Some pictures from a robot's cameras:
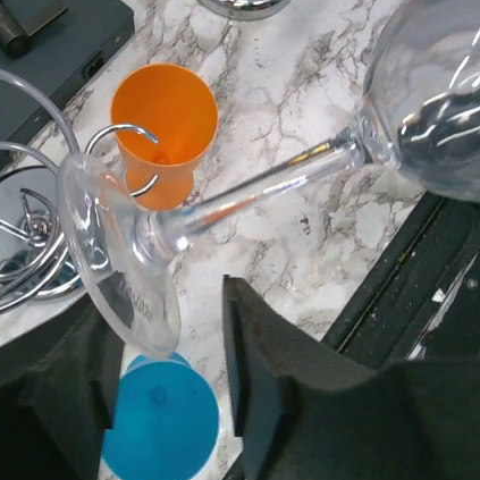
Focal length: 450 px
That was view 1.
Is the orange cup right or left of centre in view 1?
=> left
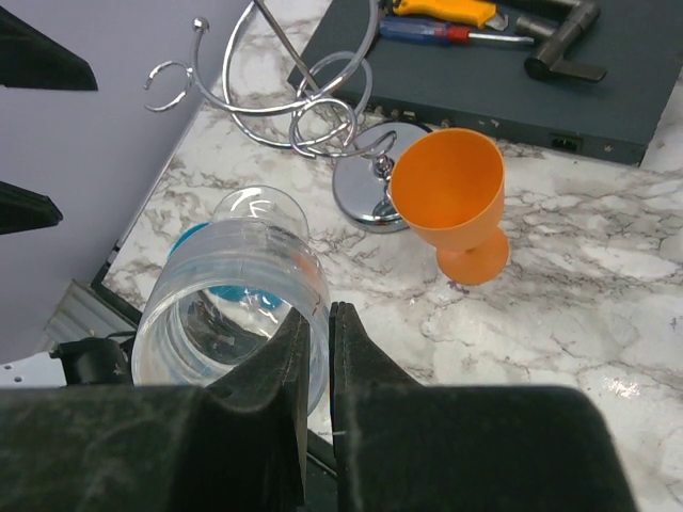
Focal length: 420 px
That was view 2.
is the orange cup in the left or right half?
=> right
